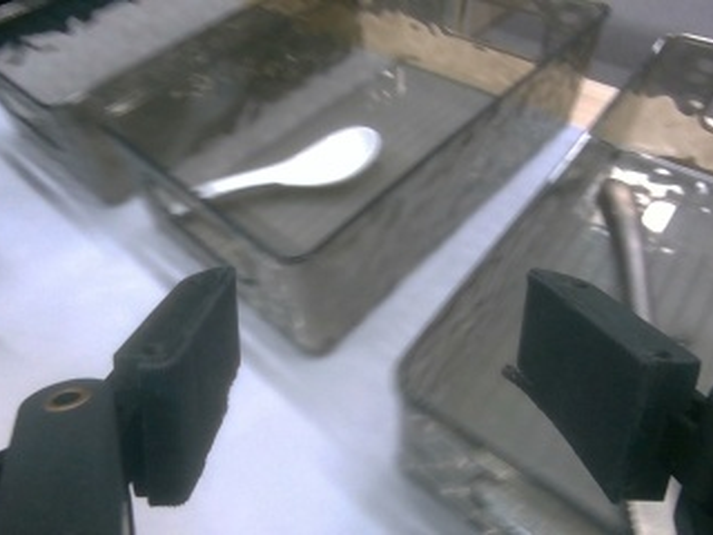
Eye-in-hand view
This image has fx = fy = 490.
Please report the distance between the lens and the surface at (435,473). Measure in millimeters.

174 millimeters

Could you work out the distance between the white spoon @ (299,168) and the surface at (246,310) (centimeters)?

10.1 centimeters

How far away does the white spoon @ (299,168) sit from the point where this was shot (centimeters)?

30.5 centimeters

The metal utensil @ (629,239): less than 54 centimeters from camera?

yep

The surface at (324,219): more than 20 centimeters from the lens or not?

yep

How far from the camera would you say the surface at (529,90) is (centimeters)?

26.2 centimeters

